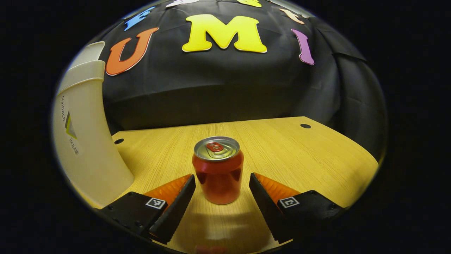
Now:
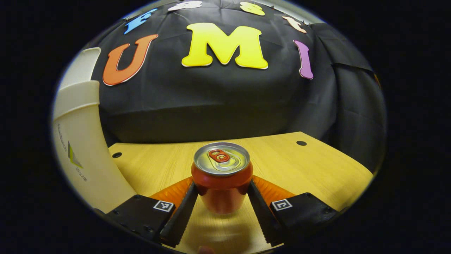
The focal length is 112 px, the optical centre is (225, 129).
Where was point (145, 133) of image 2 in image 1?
[147, 118]
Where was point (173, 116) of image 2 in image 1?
[175, 99]
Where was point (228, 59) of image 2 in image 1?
[227, 44]
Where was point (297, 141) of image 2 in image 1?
[301, 124]
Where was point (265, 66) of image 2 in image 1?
[264, 50]
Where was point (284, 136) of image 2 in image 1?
[288, 119]
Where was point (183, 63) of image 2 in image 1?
[183, 49]
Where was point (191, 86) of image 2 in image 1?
[192, 69]
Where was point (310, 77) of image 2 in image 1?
[311, 62]
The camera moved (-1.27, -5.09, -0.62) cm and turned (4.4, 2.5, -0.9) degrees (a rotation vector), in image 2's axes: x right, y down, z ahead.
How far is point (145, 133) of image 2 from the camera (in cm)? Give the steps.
Same point in image 1: (147, 118)
Lens distortion: too large to triangulate
Estimated depth ≈ 42.1 cm
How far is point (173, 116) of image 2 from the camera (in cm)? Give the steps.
Same point in image 1: (175, 99)
Lens distortion: too large to triangulate
Estimated depth ≈ 41.5 cm
